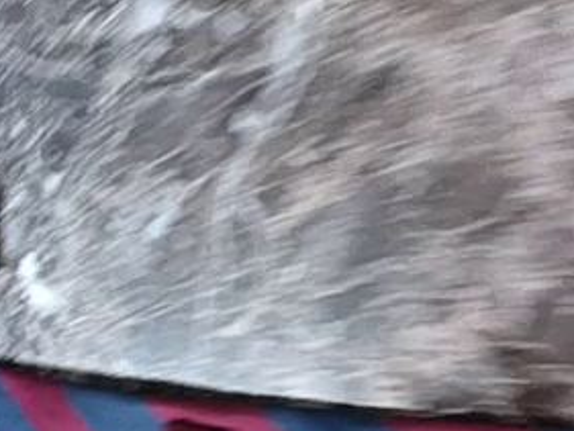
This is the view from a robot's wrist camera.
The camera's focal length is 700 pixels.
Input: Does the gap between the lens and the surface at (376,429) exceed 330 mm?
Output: No.
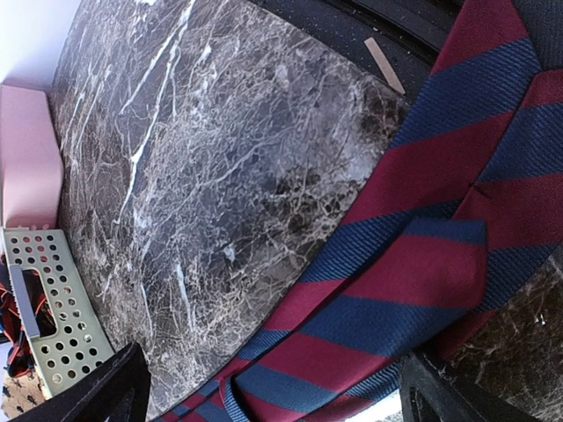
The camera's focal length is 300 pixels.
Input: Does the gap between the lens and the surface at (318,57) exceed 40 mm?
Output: Yes.
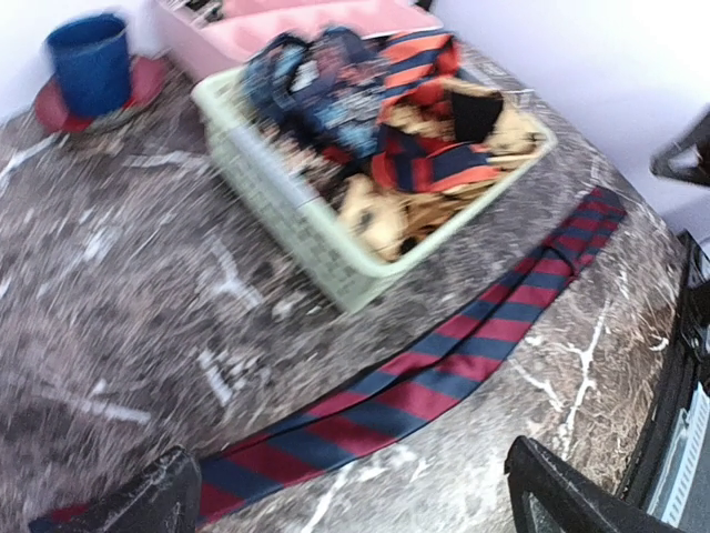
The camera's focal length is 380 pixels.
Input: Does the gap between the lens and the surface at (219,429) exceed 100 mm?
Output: Yes.
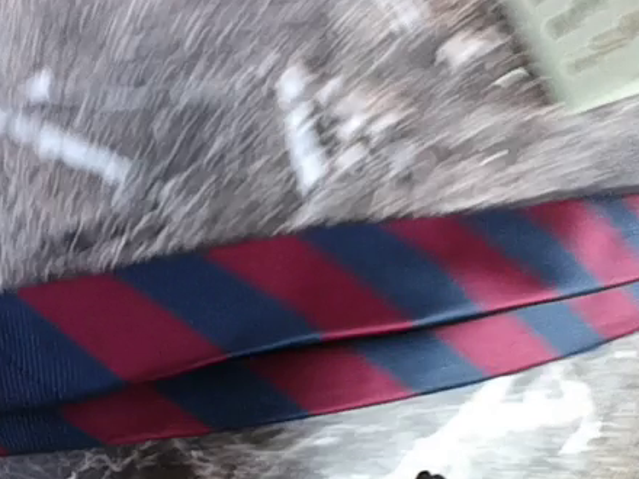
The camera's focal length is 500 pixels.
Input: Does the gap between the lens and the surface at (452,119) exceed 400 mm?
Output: No.
